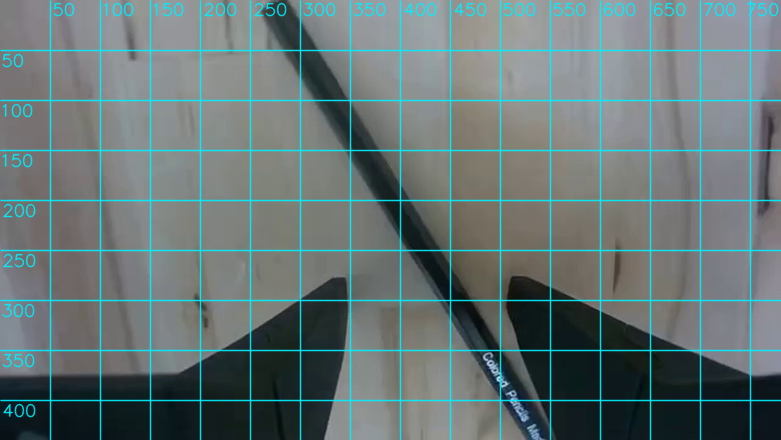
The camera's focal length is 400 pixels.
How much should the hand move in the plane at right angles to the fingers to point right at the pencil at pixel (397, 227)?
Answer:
0.009 meters left / 0.018 meters up
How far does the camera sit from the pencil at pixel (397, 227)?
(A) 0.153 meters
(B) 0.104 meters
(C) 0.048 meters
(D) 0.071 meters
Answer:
B
